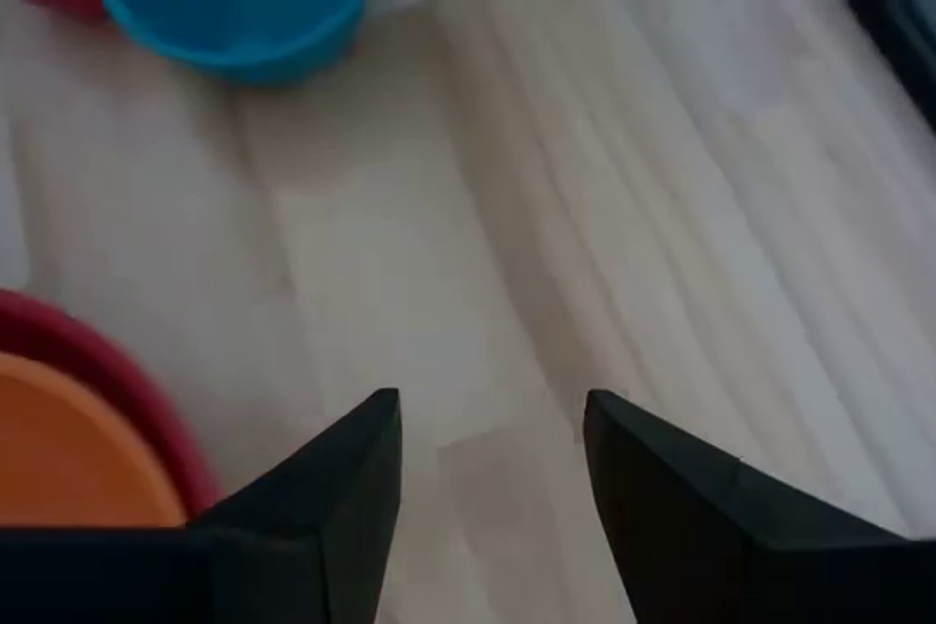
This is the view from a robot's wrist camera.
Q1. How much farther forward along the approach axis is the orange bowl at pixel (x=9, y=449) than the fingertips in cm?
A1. I'd say 9.3 centimeters.

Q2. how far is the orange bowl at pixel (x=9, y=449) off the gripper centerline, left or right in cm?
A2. Should be 18.1 centimeters left.

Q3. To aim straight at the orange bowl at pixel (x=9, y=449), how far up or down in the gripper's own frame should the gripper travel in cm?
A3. Approximately 7.3 centimeters down.

